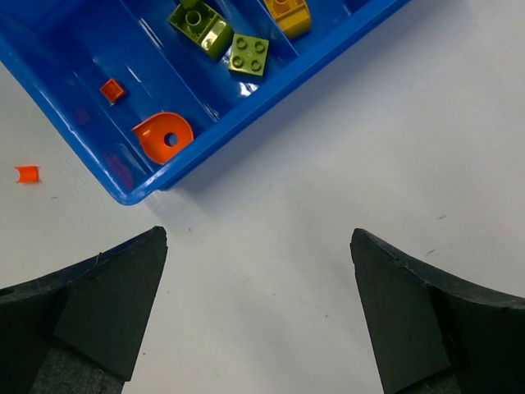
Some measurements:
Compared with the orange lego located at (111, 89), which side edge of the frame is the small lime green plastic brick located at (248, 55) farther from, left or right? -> left
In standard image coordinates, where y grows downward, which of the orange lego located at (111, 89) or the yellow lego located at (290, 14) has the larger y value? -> the orange lego
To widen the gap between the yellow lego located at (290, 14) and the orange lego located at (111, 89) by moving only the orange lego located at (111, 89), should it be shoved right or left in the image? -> left
